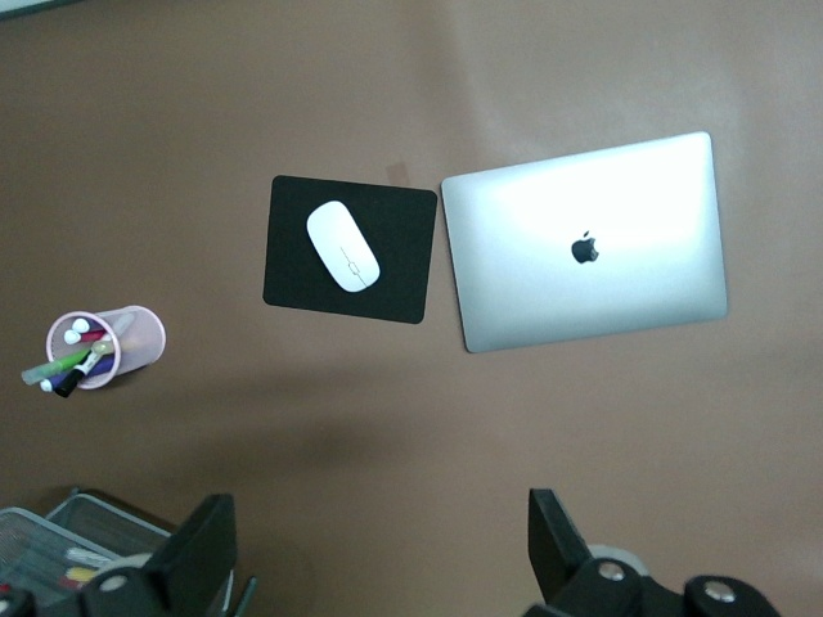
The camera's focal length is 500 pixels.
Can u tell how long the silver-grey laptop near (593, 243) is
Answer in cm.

30.3 cm

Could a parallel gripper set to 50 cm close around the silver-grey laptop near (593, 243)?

yes

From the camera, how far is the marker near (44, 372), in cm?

54.1 cm

